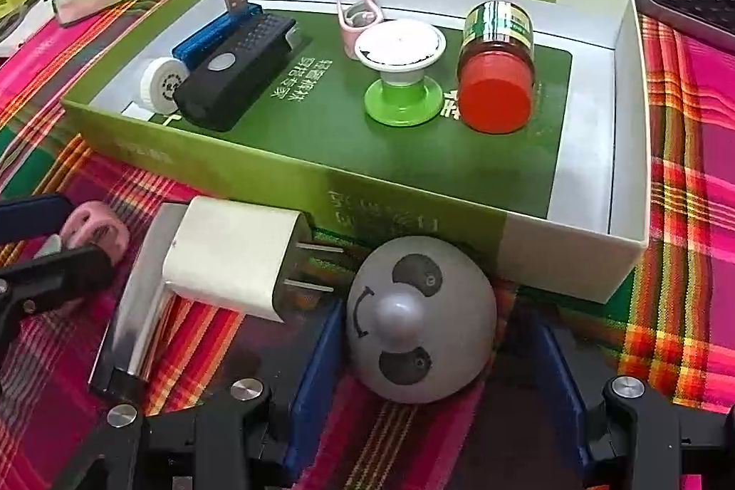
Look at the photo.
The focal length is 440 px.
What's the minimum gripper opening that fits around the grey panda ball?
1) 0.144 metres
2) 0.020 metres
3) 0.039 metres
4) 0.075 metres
3
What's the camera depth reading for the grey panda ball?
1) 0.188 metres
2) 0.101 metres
2
